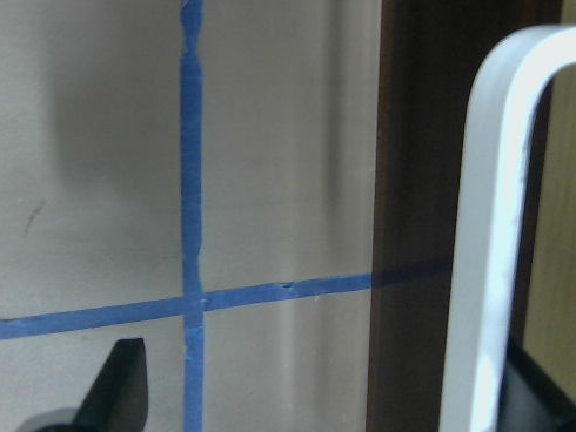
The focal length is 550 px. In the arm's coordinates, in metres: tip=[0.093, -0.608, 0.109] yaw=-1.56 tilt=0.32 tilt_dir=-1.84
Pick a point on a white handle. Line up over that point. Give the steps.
White handle: pixel (518, 67)
Where the gripper would land: (219, 224)
Error right in the image ~ 0.046 m
Error up in the image ~ 0.082 m
Image right, in the arm's axes = (cos(yaw), sin(yaw)) = (cos(-1.56), sin(-1.56)) = (0.011, -1.000)
Image up, in the arm's axes = (-sin(yaw), cos(yaw)) = (1.000, 0.011)
Move = error right * image right + error up * image up = 0.046 * (0.011, -1.000) + 0.082 * (1.000, 0.011) = (0.083, -0.045) m
Target = tip + move = (0.093, -0.608) + (0.083, -0.045) = (0.176, -0.653) m
Length of the move = sqrt(0.083**2 + (-0.045)**2) = 0.094 m
Already lined up (within 0.02 m)? 0.094 >= 0.02, so no
